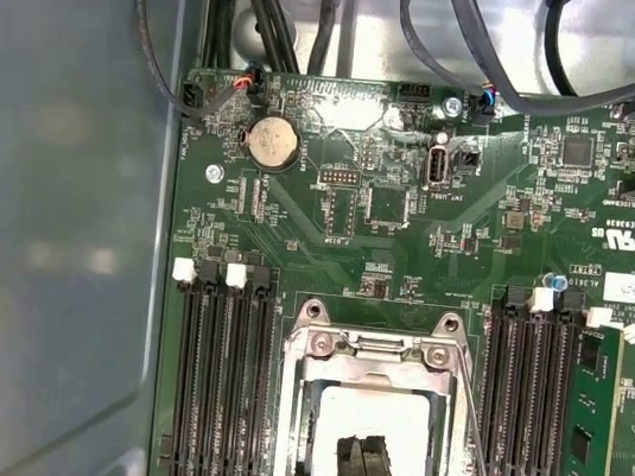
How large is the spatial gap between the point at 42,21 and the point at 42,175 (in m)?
0.04

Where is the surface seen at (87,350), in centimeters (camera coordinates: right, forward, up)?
(-7.2, 14.7, -3.5)

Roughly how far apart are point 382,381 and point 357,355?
0.01 metres

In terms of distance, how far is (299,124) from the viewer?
0.645 feet

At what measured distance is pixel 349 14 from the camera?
8.33 inches

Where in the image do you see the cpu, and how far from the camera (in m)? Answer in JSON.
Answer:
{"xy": [374, 408], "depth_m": 0.180}

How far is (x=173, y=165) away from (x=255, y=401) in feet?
0.34

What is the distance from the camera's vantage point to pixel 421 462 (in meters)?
0.18

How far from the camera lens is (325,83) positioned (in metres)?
0.20

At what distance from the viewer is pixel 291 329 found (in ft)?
0.63

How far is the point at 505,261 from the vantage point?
187mm

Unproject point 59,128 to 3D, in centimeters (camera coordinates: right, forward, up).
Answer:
(-6.8, 12.7, 2.9)

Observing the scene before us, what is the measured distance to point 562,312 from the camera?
172 mm

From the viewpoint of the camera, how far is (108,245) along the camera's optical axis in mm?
156

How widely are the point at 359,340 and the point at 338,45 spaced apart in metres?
0.13

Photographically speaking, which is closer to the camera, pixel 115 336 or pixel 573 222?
pixel 115 336

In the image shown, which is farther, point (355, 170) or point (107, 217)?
point (355, 170)

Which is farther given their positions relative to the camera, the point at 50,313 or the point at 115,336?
the point at 115,336
